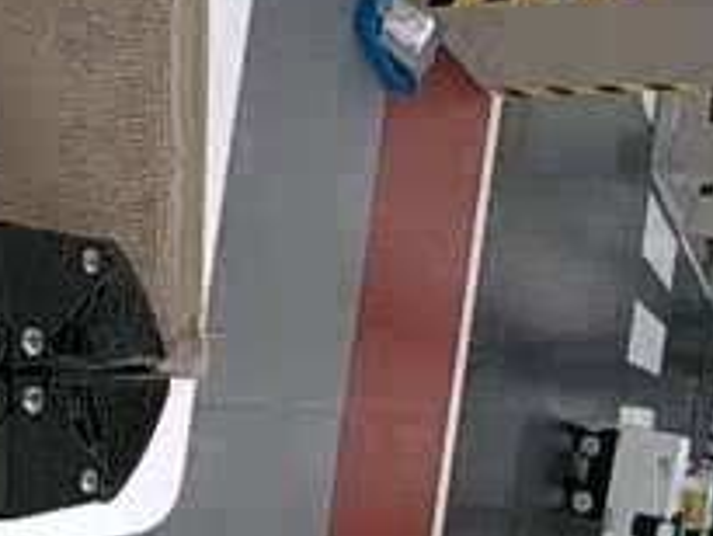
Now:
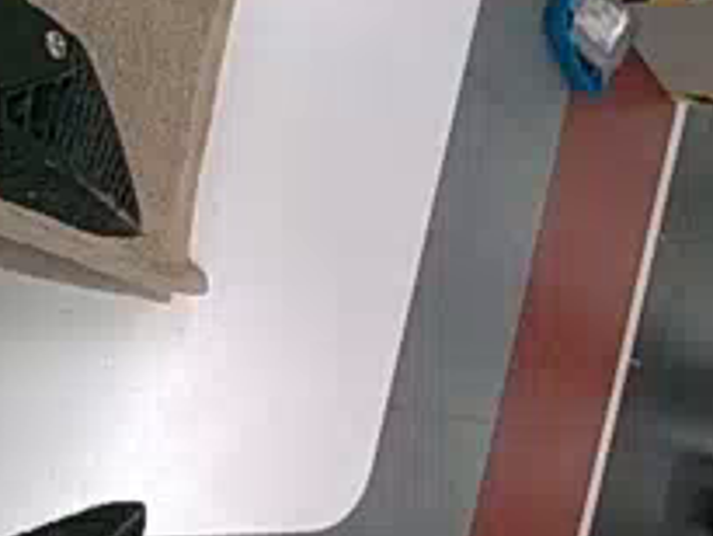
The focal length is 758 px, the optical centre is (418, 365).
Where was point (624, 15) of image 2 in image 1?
[430, 19]
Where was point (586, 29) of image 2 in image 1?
[394, 33]
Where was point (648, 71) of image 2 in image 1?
[462, 69]
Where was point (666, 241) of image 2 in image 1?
[493, 225]
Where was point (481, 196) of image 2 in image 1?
[308, 198]
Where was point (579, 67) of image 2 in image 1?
[392, 69]
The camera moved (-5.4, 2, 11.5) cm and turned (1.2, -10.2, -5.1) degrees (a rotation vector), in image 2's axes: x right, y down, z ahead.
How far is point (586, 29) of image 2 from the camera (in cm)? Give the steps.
Same point in image 1: (394, 33)
Lens distortion: small
With the camera's turn undone = (394, 33) rotated by (-1.2, 10.2, 5.1) degrees = (558, 53)
Disparity in x = 558 − 586 = -28 px
Pixels from centre = 558 − 418 = 140 px
Depth = (focal length × move right − pixels from centre × move ahead) / disparity = (758 × (-5.4) − 140 × 11.5) / (-28) = (-4093.2 − 1610) / (-28) = -5703.2 / (-28) = 203.7 cm
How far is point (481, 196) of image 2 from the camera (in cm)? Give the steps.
Same point in image 1: (308, 198)
Lens distortion: small
With the camera's turn undone = (308, 198) rotated by (-1.2, 10.2, 5.1) degrees = (458, 213)
Disparity in x = 458 − 481 = -23 px
Pixels from centre = 458 − 418 = 40 px
Depth = (focal length × move right − pixels from centre × move ahead) / disparity = (758 × (-5.4) − 40 × 11.5) / (-23) = (-4093.2 − 460) / (-23) = -4553.2 / (-23) = 198.0 cm
